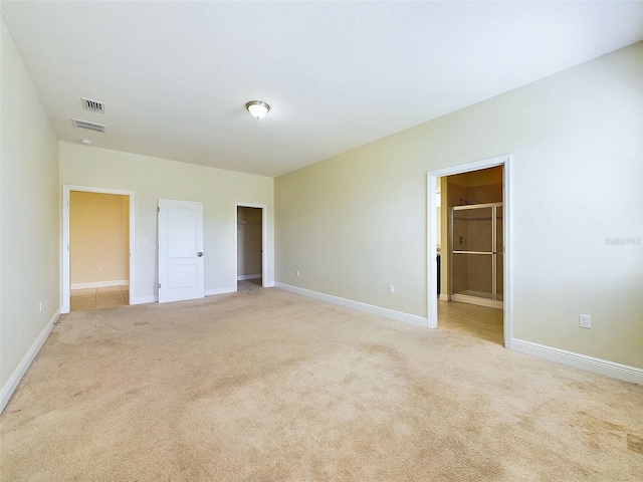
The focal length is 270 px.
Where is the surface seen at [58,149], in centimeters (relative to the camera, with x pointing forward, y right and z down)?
(437, -426, -149)

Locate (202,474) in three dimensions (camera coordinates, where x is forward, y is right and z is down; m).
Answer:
(1.38, -0.61, 1.20)

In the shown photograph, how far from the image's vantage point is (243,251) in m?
8.25

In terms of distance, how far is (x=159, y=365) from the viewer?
261 centimetres

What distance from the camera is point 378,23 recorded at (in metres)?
2.01

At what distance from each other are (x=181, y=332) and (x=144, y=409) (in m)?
1.69

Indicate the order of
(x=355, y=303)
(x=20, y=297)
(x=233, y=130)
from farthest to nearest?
(x=355, y=303), (x=233, y=130), (x=20, y=297)

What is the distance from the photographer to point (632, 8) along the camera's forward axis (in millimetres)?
1903

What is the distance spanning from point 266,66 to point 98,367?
128 inches

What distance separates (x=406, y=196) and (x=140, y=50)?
3.35 m

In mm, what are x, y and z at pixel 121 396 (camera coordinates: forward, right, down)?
(2088, -1554, 1203)

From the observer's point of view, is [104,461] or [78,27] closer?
[104,461]

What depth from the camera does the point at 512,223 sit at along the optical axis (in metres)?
2.91

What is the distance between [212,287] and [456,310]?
4.93 meters

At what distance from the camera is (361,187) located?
15.1 ft

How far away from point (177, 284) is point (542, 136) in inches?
240

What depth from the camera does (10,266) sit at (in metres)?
2.17

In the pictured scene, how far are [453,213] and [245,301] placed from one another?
4.56m

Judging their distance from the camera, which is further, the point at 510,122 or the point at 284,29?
the point at 510,122

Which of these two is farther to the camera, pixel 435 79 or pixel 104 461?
pixel 435 79

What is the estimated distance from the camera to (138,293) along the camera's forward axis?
16.7ft

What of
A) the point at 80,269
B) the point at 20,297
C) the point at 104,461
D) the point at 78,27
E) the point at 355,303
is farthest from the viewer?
the point at 80,269

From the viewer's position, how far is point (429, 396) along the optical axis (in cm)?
208
